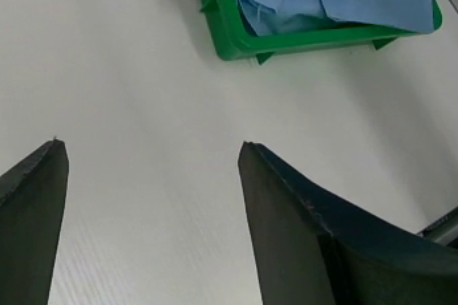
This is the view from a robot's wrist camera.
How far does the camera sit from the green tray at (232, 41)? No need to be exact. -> 0.44 m
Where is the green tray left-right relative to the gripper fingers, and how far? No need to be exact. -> 0.06 m to the right
